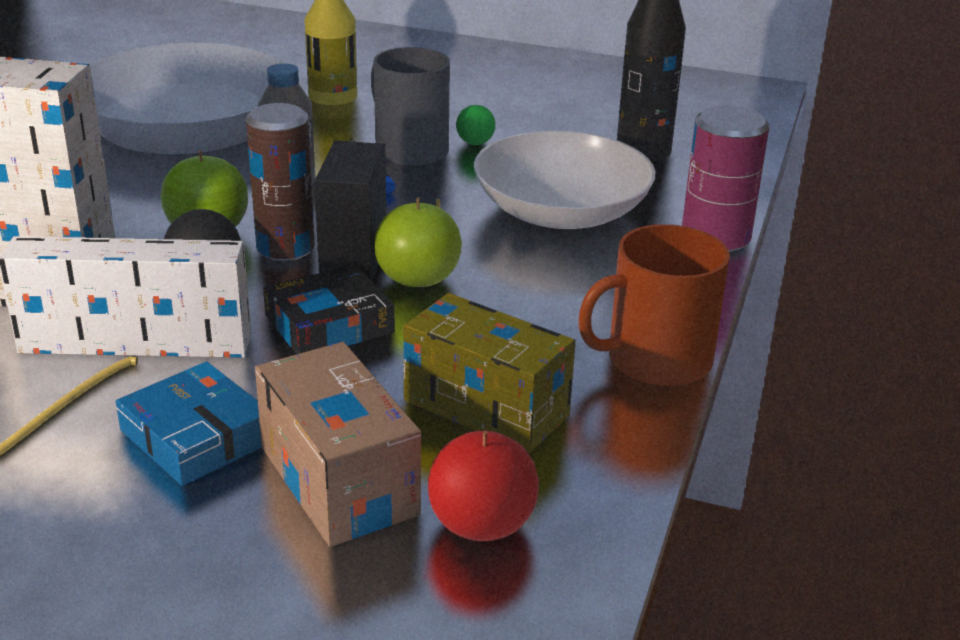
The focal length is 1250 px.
How far into the scene is the pan at (179, 95), counting from the camera?
[A] 86.2 cm [B] 143.9 cm
B
Need depth of the box at (339, 442) from the camera.
[A] 21.3 cm [B] 79.1 cm [C] 152.4 cm [D] 41.1 cm
B
How far into the scene is the spot at pixel (594, 153), counting from the camera?
[A] 65.2 cm [B] 127.3 cm
B
am i right that the spot at pixel (479, 71) is further from camera than the can at (281, 181)
[A] Yes [B] No
A
From the box at (339, 442), how far is the spot at pixel (479, 71)?
[A] 84.4 cm [B] 42.8 cm
A
Which sits further from the lens, the spot at pixel (254, 318) or the spot at pixel (834, 608)?
[A] the spot at pixel (254, 318) [B] the spot at pixel (834, 608)
B
